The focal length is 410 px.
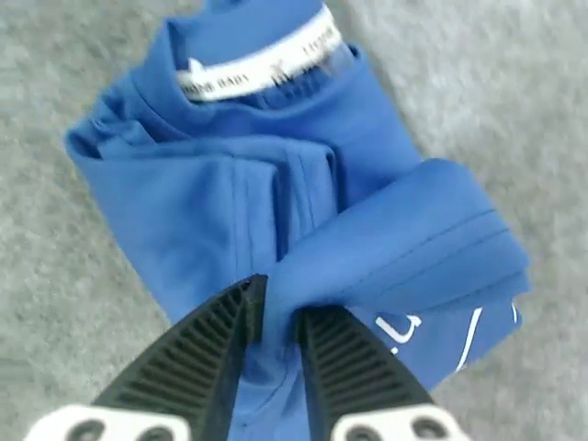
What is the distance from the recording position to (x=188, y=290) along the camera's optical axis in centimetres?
15.0

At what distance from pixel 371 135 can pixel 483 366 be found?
0.137 m

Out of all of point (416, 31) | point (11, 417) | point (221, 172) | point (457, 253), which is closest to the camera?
point (457, 253)

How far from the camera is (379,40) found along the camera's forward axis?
6.66 inches

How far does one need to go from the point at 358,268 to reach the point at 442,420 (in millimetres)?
46

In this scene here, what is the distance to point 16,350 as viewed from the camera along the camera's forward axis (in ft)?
0.621

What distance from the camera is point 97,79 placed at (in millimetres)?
164

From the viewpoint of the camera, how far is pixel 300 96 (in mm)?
145

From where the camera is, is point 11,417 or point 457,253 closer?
point 457,253

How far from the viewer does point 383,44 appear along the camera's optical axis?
0.170 metres

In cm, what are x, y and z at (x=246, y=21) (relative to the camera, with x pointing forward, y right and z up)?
(13.8, -1.9, 6.6)

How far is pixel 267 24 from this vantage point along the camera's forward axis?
13.8 cm

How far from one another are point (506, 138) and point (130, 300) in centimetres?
18.3

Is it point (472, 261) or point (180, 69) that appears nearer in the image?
point (472, 261)

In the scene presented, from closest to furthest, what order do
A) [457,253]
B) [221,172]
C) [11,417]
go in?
[457,253]
[221,172]
[11,417]

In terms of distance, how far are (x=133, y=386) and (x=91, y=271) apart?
121mm

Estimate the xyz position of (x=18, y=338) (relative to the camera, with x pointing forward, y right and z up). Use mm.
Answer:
(188, -129, -53)

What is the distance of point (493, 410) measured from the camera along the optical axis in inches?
8.50

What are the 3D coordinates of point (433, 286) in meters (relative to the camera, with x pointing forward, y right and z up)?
(0.115, 0.036, -0.018)

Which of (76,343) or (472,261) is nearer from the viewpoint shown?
(472,261)

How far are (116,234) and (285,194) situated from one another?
0.215 feet

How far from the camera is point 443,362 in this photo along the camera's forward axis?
0.493 ft

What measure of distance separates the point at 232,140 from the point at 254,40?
0.034 metres
